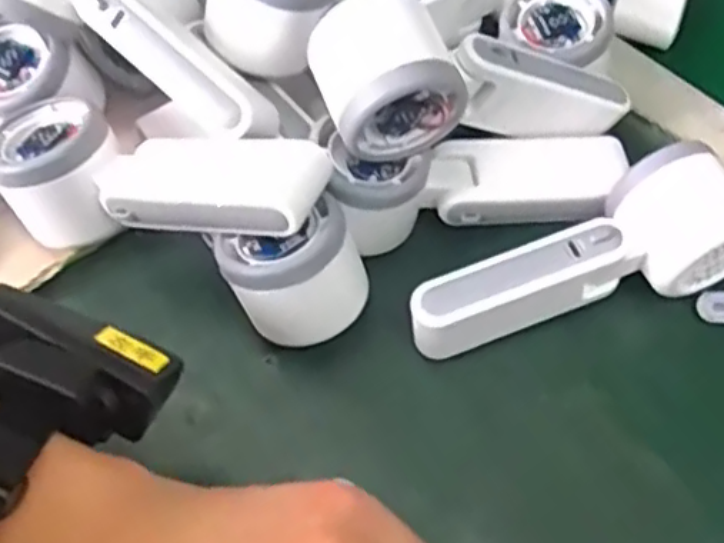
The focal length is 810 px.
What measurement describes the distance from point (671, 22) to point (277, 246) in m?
0.285

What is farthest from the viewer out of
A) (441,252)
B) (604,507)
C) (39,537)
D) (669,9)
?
(669,9)

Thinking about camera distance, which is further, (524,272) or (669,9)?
(669,9)

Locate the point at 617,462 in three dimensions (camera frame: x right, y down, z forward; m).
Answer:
(0.113, 0.084, 0.350)

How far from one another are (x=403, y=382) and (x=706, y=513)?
0.144 meters

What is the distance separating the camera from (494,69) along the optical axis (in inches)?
14.85

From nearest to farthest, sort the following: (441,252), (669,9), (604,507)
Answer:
(604,507), (441,252), (669,9)

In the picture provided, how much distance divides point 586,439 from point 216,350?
177 millimetres

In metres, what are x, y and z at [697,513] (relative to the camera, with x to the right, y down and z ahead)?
(0.143, 0.103, 0.335)

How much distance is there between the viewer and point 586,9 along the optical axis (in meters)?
0.429

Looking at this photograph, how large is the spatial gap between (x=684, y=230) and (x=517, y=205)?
0.080m

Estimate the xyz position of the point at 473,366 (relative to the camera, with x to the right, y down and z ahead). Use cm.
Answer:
(5.3, 4.5, 37.8)

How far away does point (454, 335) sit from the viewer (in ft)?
1.175

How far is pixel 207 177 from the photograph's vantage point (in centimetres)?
36.1

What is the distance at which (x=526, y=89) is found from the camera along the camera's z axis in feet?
1.262

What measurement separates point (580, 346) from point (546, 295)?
1.37 inches

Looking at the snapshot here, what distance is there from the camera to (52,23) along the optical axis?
41.3cm

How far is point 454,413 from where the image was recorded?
37.0cm

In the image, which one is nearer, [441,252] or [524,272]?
[524,272]

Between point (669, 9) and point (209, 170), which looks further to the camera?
point (669, 9)

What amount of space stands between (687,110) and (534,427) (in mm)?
213

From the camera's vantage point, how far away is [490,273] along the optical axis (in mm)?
354

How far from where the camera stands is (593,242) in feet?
1.164
